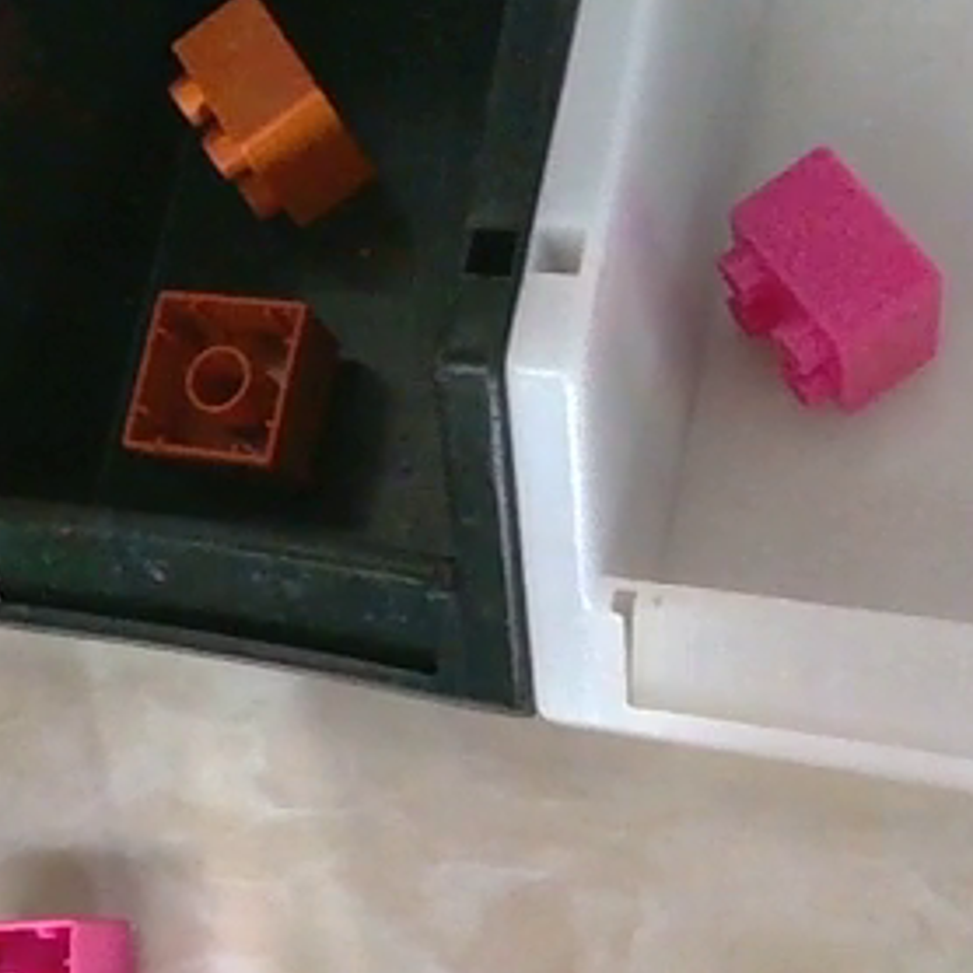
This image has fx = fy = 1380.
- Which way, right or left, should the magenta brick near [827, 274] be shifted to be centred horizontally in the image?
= left
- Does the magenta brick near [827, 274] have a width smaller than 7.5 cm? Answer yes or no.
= Yes
